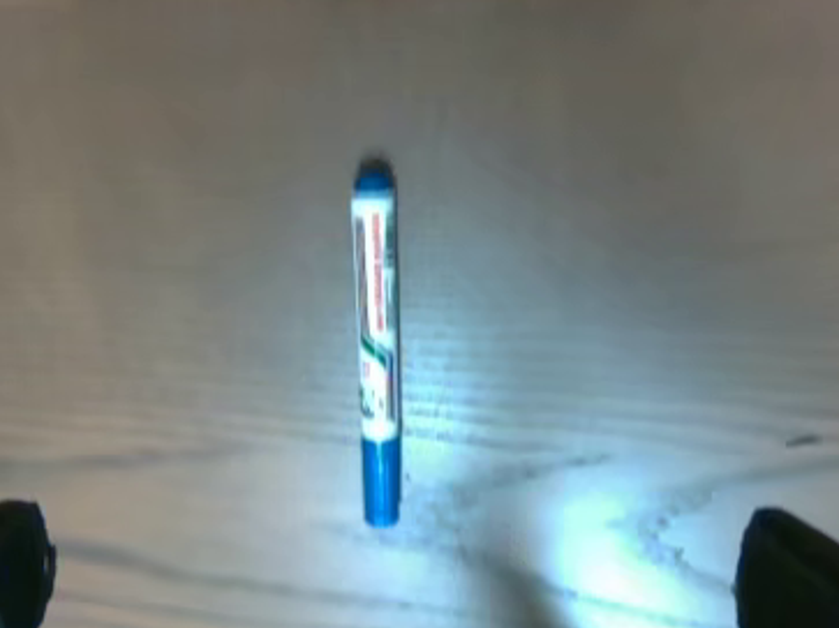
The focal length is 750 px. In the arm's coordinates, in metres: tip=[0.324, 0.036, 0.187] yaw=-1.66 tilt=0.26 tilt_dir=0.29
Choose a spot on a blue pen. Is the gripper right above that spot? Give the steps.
Blue pen: pixel (375, 275)
Where the gripper would land: (436, 259)
Gap right in the image ~ -0.022 m
Gap up in the image ~ -0.005 m
Image right, in the arm's axes = (cos(yaw), sin(yaw)) = (cos(-1.66), sin(-1.66)) = (-0.089, -0.996)
Image up, in the arm's axes = (-sin(yaw), cos(yaw)) = (0.996, -0.089)
Move = gap right * image right + gap up * image up = -0.022 * (-0.089, -0.996) + (-0.005) * (0.996, -0.089) = (-0.003, 0.022) m
Target = tip + move = (0.324, 0.036) + (-0.003, 0.022) = (0.321, 0.058) m
Length of the move = sqrt((-0.003)**2 + 0.022**2) = 0.022 m
Lined up (within 0.02 m)? 0.022 >= 0.02, so no
